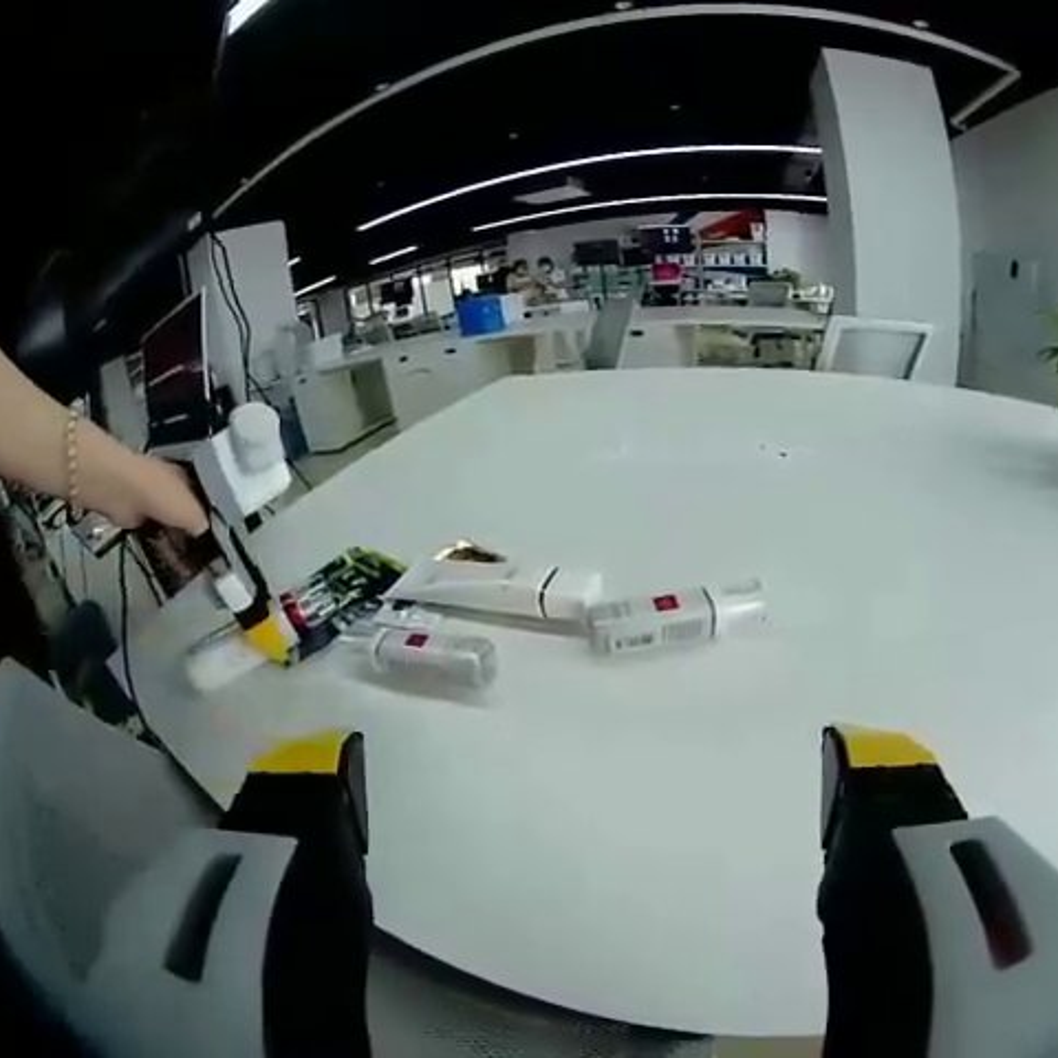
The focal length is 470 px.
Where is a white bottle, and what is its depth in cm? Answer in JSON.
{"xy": [649, 622], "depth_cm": 29.5}
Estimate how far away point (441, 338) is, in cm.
272.8
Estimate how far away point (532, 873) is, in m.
0.175
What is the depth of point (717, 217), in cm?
478.7
